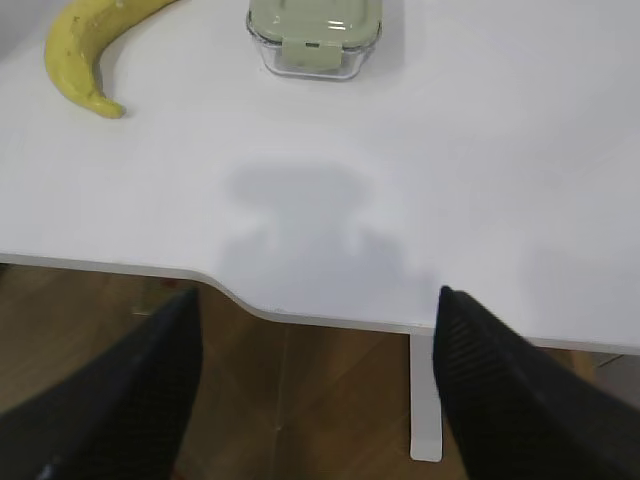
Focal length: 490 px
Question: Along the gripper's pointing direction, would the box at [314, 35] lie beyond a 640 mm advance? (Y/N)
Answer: N

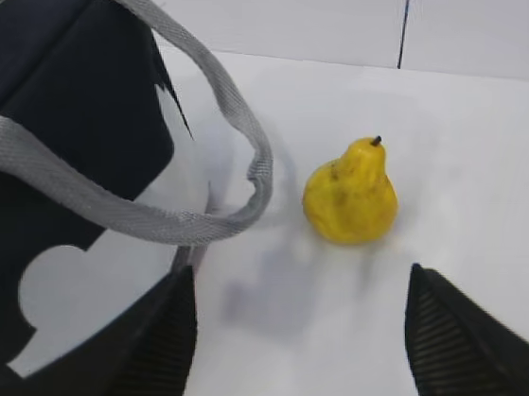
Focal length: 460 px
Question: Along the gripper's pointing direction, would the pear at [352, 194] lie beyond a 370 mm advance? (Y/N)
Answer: N

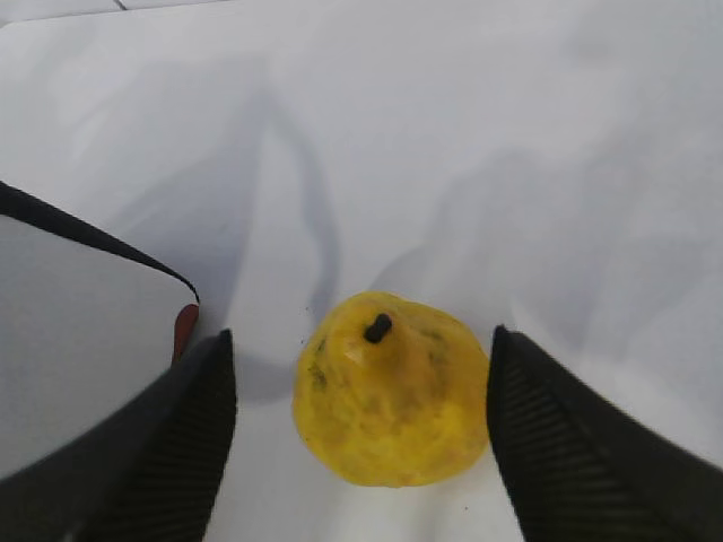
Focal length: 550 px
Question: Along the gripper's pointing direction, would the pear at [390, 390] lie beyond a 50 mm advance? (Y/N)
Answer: N

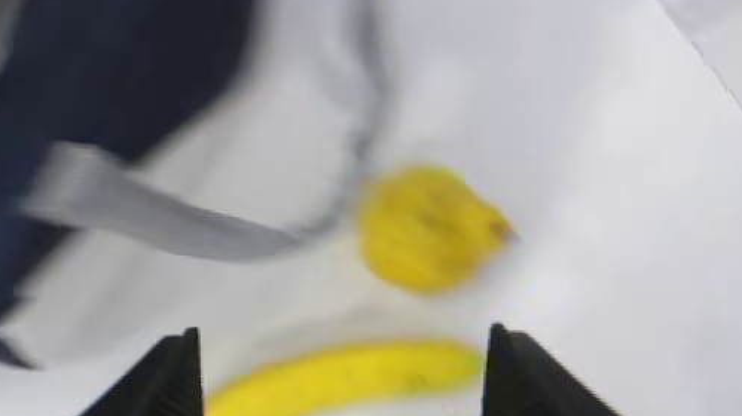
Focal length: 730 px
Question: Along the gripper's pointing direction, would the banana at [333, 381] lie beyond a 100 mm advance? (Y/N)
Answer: Y

